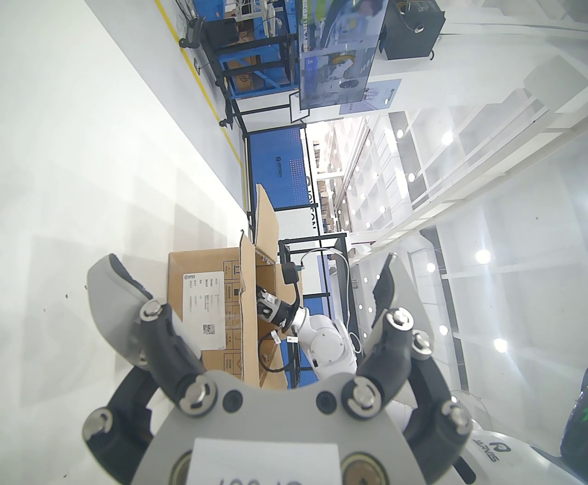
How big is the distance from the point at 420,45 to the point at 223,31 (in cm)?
258.3

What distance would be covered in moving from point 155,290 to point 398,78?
408.4 cm

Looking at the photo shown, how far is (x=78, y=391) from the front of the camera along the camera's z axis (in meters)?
0.211

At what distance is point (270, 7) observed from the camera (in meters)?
2.032

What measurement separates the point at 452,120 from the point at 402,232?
2.446 meters

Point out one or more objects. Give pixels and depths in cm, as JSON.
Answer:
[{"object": "box", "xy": [203, 302], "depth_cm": 36.2}]

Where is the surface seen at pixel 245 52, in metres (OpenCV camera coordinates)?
(-0.406, -2.235, 2.426)

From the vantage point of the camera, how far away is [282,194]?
359.8 cm

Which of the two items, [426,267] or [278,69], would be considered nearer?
[278,69]

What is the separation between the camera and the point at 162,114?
0.407 m

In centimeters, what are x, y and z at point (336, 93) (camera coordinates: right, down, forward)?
(69.0, -190.2, 266.1)

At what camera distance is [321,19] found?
188.5 centimetres

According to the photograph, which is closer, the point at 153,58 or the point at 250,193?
the point at 153,58

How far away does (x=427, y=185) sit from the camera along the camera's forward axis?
4.481 metres

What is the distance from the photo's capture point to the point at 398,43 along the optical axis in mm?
2691

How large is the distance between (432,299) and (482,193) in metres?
2.350

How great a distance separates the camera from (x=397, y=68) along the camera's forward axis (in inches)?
115.04

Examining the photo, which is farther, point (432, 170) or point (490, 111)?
point (432, 170)
